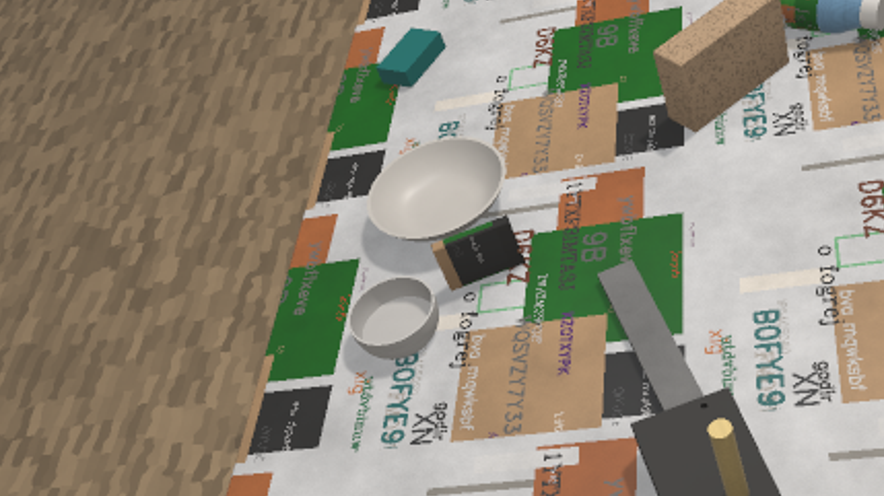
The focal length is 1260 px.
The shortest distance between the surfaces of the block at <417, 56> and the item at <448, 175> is 11.5 centimetres.
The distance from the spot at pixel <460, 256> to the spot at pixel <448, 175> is 12.1 centimetres.
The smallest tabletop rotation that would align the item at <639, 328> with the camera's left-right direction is 76 deg.
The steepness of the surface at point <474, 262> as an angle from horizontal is 90 deg.
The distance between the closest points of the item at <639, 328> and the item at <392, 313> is 11.2 centimetres.
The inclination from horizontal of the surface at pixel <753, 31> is 90 deg.
